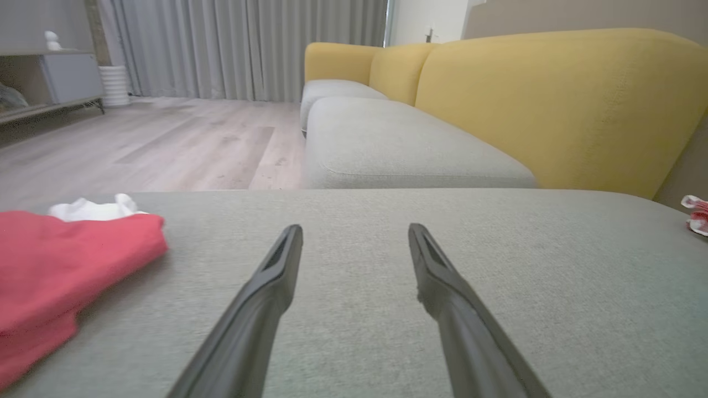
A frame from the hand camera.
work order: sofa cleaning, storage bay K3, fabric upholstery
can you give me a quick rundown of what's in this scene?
it's a living room seen from low over a grey cushioned surface, with two dark gripper fingers in front. a sofa with a yellow back and grey seats stretches away, and there's red and white fabric on the left plus a small red and white item at the right edge. further back there's a pale wood floor, grey curtains and a low cabinet.
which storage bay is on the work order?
the storage bay is K3.
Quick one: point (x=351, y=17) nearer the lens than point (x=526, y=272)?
No
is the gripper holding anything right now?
no, there's nothing between its two fingers.
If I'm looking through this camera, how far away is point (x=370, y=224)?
29.7 centimeters
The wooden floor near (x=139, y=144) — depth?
159.8 centimeters
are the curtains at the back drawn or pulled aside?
they're drawn across the back of the room.
